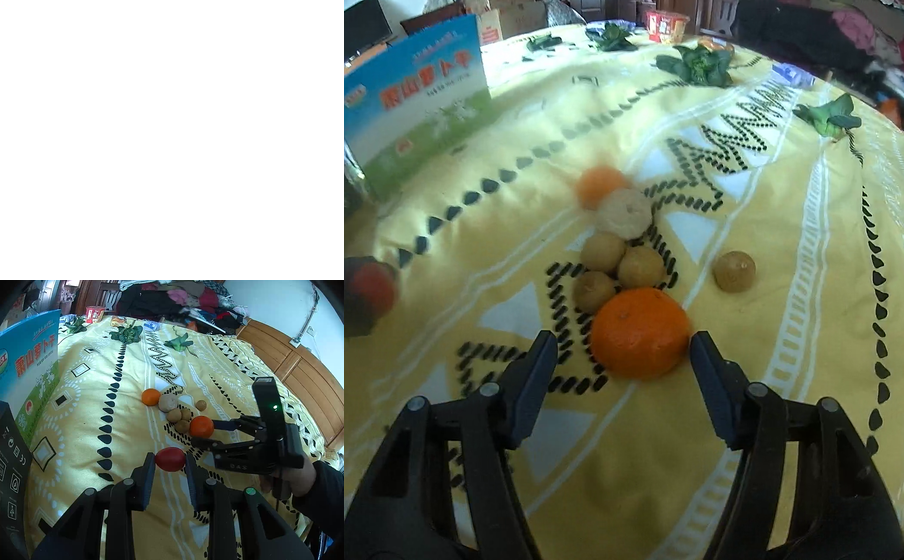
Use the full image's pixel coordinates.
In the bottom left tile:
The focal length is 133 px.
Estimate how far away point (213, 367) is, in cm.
51.5
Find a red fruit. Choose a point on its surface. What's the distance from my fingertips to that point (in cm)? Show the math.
Where the fingertips would meet: pixel (171, 458), depth ≈ 13.1 cm
Red fruit: pixel (170, 458), depth ≈ 10.9 cm
Ahead = object depth − fingertip depth = 10.9 − 13.1 = -2.2 cm
Right of the fingertips ≈ 0.0 cm
Down from the fingertips ≈ -0.5 cm
Straight-line distance = √(ahead² + right² + down²) = √((-2.2)² + 0.0² + (-0.5)²) = 2.3 cm
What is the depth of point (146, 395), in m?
0.237
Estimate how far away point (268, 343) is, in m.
0.751
